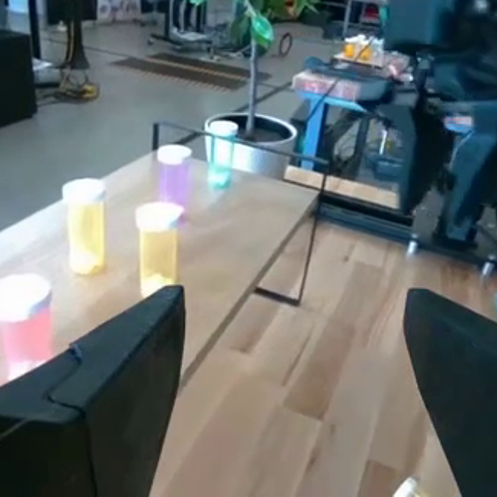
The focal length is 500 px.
**Question:** What's the camera depth reading for the yellow bottle at (84,190)? (in metres)
**Answer:** The camera is 0.325 metres from the yellow bottle at (84,190).

**Question:** Determine the left-right offset of the yellow bottle at (84,190) from the fingertips. (in metres)
**Answer:** That's 0.126 metres to the left.

